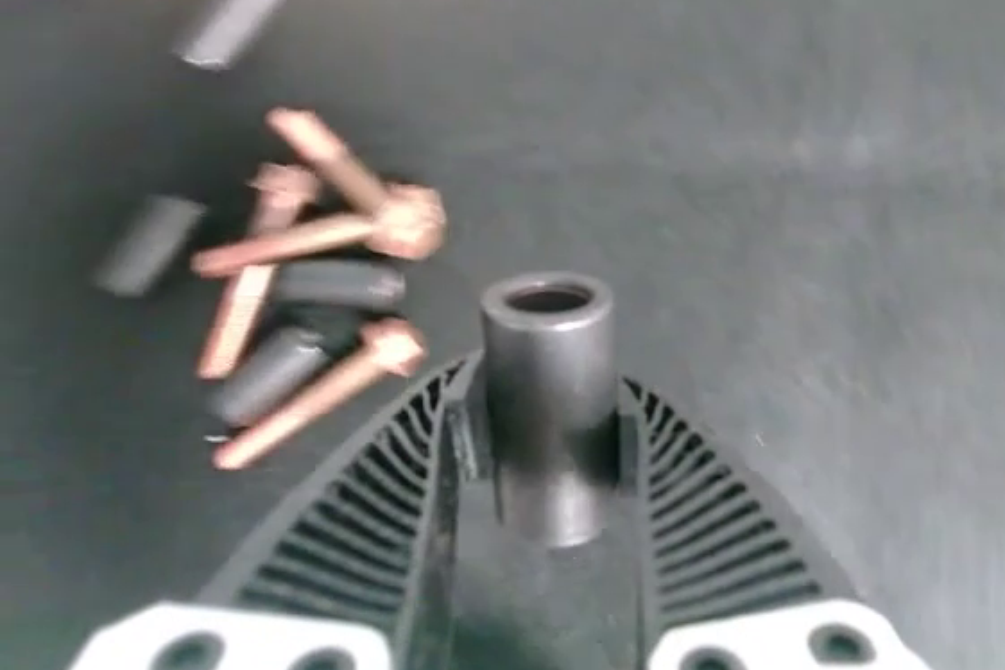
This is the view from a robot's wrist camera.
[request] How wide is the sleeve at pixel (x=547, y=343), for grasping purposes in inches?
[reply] 0.8 in.
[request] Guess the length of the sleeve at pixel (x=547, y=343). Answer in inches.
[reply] 1.8 in.
